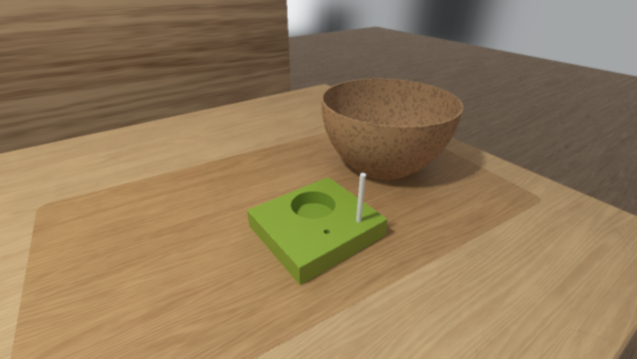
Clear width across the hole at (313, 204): 1.6 inches
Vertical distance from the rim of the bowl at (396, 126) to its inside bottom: 3.0 inches
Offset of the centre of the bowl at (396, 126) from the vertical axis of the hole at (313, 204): 5.4 inches
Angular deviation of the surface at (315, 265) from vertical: 1 degree
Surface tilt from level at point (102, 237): 0 degrees
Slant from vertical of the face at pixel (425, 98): 7 degrees
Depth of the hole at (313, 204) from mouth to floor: 0.6 inches
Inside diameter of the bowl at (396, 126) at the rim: 5.8 inches
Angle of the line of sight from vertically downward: 57 degrees
